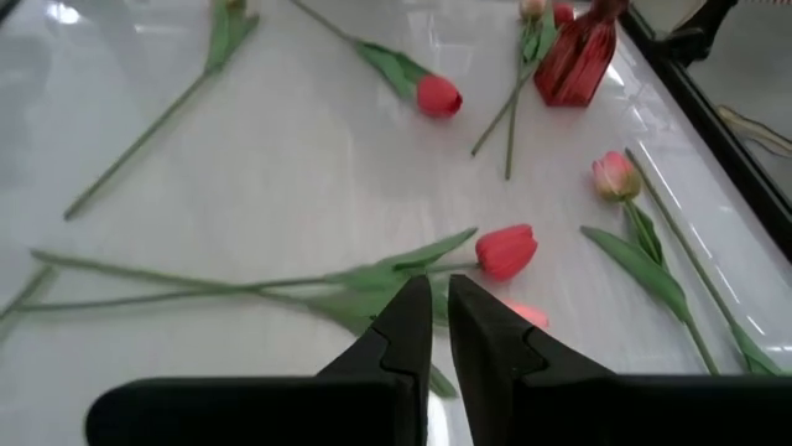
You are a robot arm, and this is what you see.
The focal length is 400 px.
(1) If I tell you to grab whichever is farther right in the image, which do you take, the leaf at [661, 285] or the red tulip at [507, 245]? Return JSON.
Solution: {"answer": "the leaf"}
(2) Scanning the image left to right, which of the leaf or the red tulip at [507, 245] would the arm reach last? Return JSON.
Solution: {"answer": "the leaf"}
